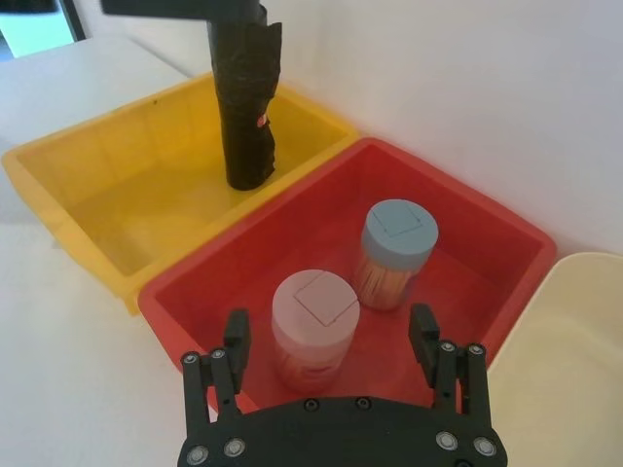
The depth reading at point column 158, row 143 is 38.6 cm.
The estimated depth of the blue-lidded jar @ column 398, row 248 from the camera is 24.9 cm.
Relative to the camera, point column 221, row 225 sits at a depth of 26.6 cm.
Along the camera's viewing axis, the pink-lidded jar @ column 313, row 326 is 20.8 cm out.
